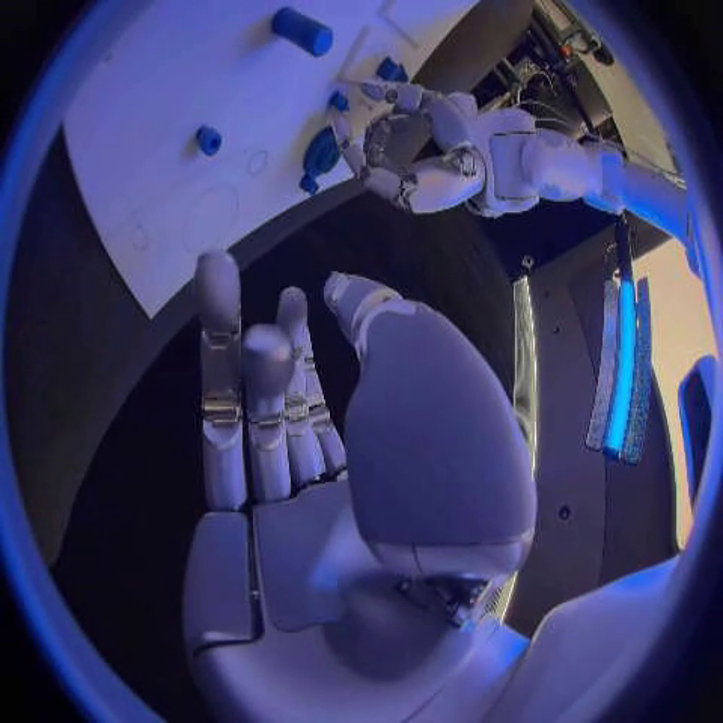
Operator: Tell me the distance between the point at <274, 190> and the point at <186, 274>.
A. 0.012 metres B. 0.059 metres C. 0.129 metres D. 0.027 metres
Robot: C
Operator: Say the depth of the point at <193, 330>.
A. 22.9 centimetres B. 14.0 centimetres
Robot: A
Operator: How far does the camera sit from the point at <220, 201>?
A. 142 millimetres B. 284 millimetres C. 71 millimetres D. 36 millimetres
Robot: A
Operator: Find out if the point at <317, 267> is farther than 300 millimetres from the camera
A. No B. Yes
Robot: B
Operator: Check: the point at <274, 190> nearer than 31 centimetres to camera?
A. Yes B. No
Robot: A
